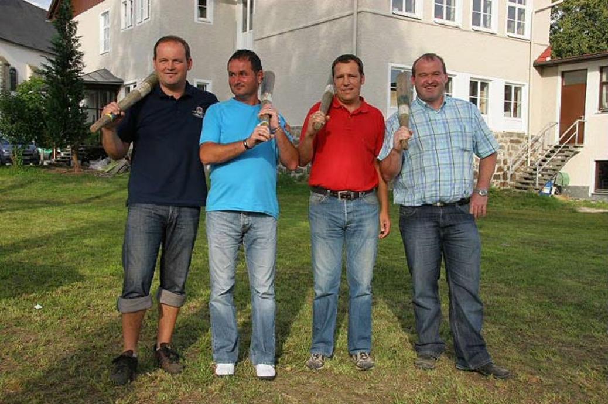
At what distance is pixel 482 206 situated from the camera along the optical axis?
4293 millimetres

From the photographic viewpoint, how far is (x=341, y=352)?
15.4 ft

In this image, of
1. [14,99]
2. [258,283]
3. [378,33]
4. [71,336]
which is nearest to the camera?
[258,283]

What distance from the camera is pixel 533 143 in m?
23.1

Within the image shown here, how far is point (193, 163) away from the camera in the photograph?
410cm

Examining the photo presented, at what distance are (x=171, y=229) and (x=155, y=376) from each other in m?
0.97

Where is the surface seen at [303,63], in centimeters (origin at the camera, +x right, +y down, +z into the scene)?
(-3, -467, 2094)

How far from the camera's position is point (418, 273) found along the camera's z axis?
4395mm

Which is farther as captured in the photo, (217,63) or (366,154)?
(217,63)

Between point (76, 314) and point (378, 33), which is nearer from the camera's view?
point (76, 314)

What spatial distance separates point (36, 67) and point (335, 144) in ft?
179

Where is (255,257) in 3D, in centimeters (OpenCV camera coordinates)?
(-32, 37, 409)

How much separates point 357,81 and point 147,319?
2.75m

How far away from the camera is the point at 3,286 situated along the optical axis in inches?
251

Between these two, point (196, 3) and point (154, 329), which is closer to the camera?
point (154, 329)

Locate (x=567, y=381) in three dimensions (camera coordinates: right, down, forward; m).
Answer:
(1.77, 1.21, 4.18)

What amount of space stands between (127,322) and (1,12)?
56513mm

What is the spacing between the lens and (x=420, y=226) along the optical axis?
4344 millimetres

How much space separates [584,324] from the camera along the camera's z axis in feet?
18.1

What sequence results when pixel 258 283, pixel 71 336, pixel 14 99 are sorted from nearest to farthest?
pixel 258 283, pixel 71 336, pixel 14 99

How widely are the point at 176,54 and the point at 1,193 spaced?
14584 mm

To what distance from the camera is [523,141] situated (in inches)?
899

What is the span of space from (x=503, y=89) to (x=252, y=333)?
1989cm
